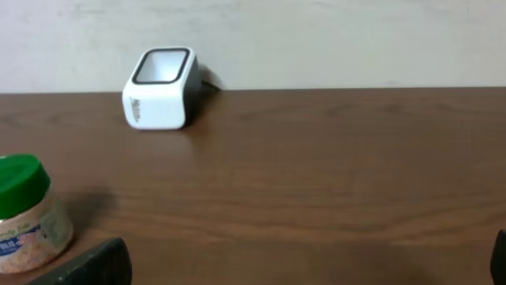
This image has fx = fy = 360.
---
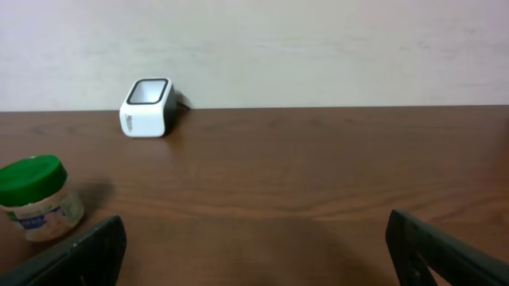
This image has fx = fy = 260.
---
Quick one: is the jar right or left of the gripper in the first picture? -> Left.
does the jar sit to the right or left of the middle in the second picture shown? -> Left.
